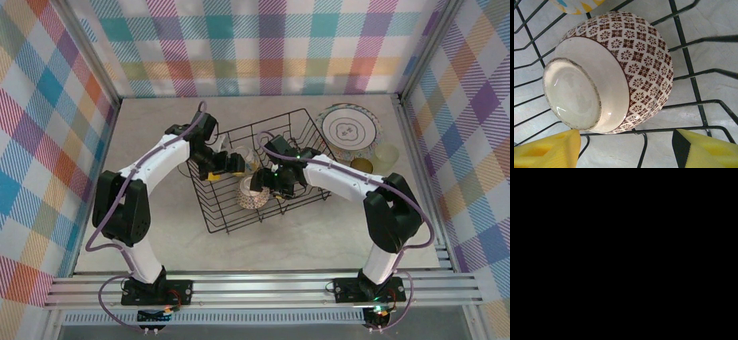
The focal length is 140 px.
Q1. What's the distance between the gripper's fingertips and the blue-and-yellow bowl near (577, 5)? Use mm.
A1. 119

